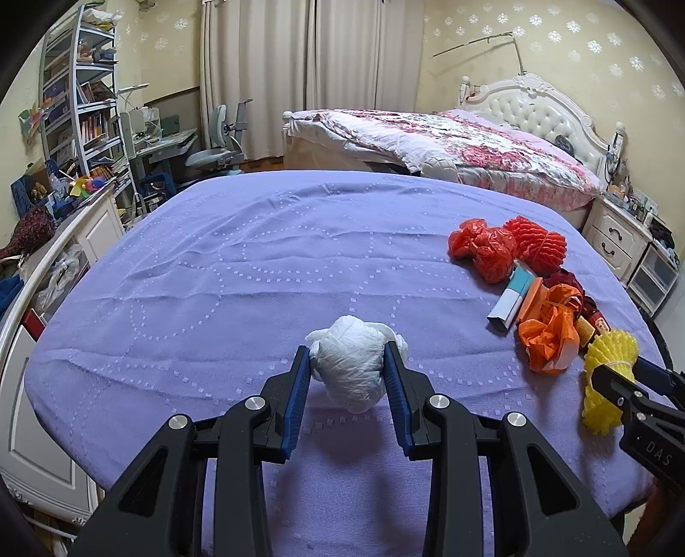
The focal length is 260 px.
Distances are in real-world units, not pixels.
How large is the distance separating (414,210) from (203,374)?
304 mm

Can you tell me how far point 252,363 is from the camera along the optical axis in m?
0.159

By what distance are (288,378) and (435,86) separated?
12.383ft

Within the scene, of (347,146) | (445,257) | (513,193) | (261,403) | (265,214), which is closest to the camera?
(261,403)

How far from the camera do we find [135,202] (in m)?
1.141

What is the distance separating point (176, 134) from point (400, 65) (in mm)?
2564

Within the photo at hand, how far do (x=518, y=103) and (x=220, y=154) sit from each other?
2.728 m

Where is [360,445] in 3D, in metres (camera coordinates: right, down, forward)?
(0.008, 0.085, 0.124)

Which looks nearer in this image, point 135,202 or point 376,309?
point 376,309

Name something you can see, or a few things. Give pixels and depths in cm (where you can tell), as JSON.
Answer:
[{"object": "purple cloth", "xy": [214, 266], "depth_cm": 23.1}, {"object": "yellow roll", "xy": [603, 411]}, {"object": "crumpled white wad", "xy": [349, 372], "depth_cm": 10.6}]

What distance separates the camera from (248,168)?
2486mm

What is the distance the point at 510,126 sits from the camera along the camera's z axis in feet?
5.526

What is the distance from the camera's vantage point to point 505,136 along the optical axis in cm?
147.1

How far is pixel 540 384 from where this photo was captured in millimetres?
144

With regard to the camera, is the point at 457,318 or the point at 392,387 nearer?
the point at 392,387

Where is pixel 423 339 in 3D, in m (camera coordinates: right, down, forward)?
(0.055, 0.037, 0.177)

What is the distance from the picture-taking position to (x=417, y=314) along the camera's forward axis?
19.4 cm

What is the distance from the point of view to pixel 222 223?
29.4 centimetres
